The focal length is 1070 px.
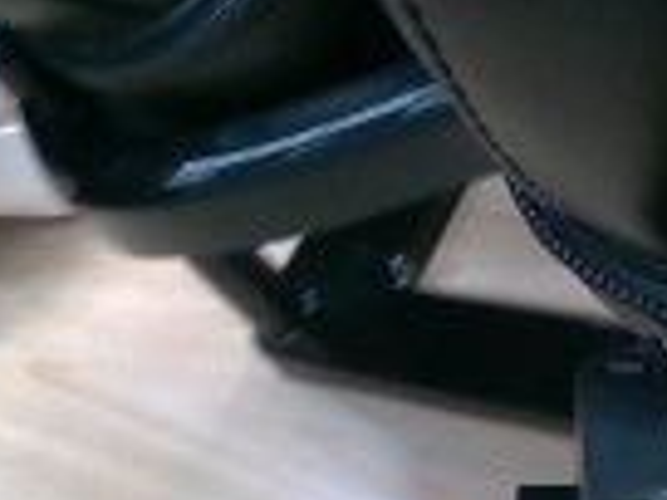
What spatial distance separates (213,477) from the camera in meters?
0.308

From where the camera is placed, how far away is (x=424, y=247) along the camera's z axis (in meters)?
0.312

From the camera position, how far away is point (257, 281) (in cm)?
29.5

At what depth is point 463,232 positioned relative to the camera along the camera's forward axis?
12.36 inches

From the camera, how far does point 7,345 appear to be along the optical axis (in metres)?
0.393

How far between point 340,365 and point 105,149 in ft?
0.328

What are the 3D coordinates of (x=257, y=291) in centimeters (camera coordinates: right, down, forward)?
(-1.9, 1.2, 29.7)

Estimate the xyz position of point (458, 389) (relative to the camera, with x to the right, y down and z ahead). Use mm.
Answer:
(32, 35, 269)

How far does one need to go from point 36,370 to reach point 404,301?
142 mm

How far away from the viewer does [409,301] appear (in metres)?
0.294

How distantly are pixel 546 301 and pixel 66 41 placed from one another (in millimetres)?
142

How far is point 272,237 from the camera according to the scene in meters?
0.205

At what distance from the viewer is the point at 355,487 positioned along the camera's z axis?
280 mm

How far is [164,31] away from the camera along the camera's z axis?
0.185 m

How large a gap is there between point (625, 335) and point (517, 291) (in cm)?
4.5

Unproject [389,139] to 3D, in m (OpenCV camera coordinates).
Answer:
(0.010, -0.018, 0.182)
